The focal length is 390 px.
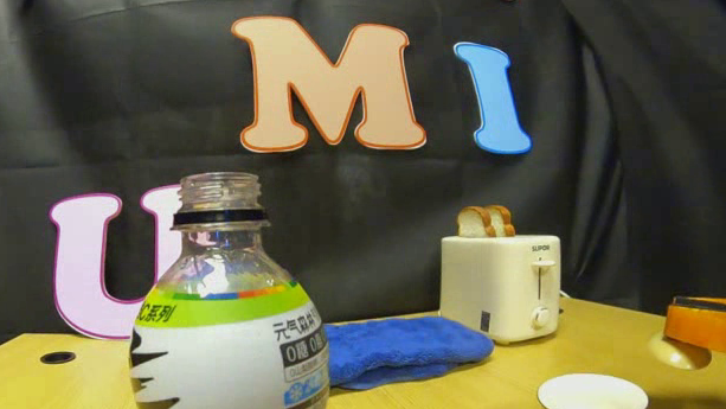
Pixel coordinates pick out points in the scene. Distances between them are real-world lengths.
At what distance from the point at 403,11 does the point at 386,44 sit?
0.467ft

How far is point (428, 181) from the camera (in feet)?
2.626

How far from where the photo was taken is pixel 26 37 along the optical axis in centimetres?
54.8

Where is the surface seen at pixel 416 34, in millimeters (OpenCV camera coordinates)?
(151, -451, 814)

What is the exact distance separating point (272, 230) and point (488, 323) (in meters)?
0.434

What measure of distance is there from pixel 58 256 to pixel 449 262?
0.761m

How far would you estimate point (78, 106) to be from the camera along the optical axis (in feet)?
1.950

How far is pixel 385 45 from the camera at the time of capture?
2.553ft

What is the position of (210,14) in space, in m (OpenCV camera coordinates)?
(-0.282, -0.473, 0.670)

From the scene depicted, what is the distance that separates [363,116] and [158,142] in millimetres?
408

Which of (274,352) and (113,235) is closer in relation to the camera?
(274,352)

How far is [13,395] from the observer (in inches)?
9.27

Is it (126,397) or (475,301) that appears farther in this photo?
(475,301)

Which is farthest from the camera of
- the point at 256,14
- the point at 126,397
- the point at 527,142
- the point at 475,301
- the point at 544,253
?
the point at 527,142

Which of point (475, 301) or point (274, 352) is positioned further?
point (475, 301)

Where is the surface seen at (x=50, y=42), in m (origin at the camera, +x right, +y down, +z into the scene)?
(-0.646, -0.468, 0.569)

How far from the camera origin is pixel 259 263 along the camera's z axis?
0.104 meters

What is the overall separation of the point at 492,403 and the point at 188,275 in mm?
359

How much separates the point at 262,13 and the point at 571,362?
0.881 meters

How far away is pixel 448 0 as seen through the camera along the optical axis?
0.860 metres

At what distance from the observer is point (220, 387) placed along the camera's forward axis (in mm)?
76

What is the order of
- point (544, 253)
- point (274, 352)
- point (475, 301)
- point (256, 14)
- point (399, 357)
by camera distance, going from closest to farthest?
point (274, 352) → point (399, 357) → point (544, 253) → point (475, 301) → point (256, 14)

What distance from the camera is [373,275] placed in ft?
2.488
